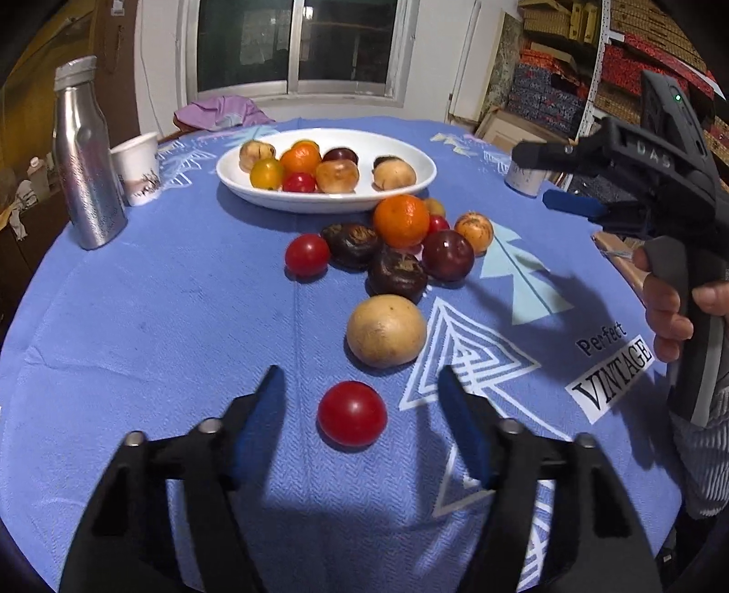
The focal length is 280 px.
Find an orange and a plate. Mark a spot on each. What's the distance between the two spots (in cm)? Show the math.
Orange: pixel (401, 217), depth ≈ 20.7 cm
Plate: pixel (368, 145), depth ≈ 36.9 cm
Difference across the image ≈ 16.6 cm
Depth difference = 36.9 − 20.7 = 16.2 cm
Straight-line distance = √(difference across the image² + depth difference²) = √(16.6² + 16.2²) = 23.2 cm
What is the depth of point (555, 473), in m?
0.055
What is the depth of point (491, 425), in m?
0.072
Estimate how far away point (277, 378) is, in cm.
10.6
